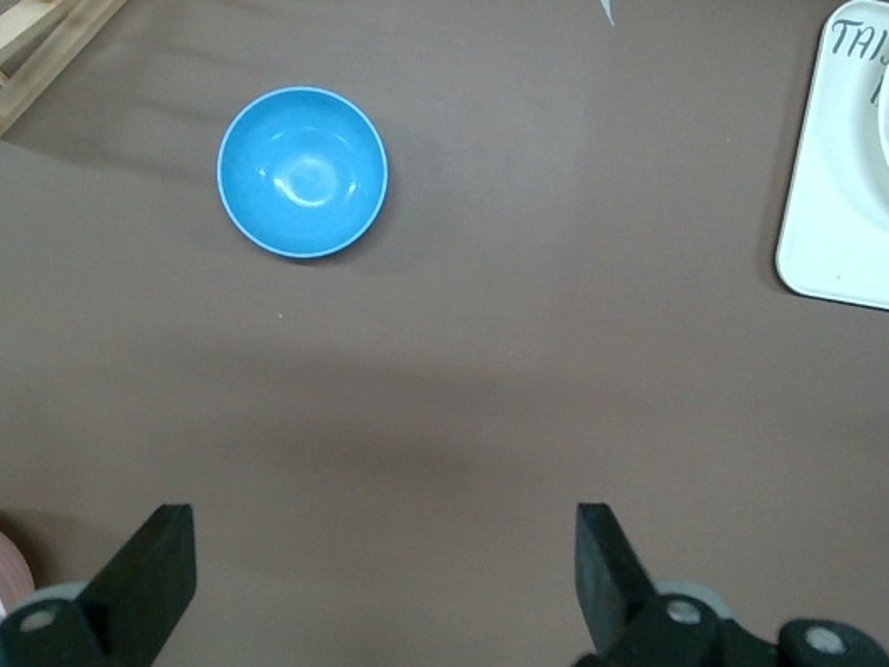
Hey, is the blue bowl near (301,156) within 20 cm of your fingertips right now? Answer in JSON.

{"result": false}

